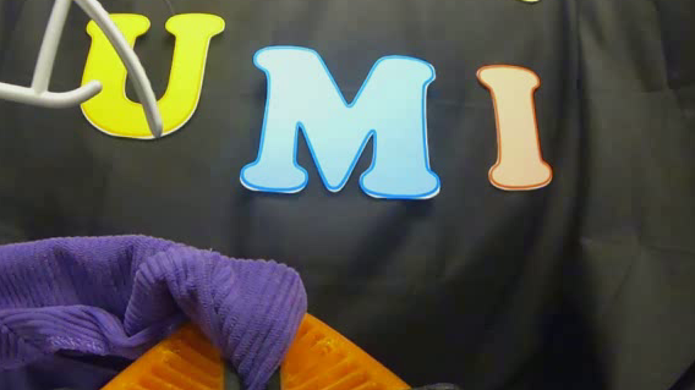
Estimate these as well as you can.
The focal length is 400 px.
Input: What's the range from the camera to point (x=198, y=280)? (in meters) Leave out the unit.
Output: 0.112
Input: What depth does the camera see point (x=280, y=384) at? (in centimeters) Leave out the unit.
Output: 9.7
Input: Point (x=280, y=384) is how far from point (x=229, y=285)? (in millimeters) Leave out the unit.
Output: 39
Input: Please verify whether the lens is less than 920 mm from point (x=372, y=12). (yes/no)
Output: Yes
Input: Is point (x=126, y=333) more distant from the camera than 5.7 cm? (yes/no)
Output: Yes
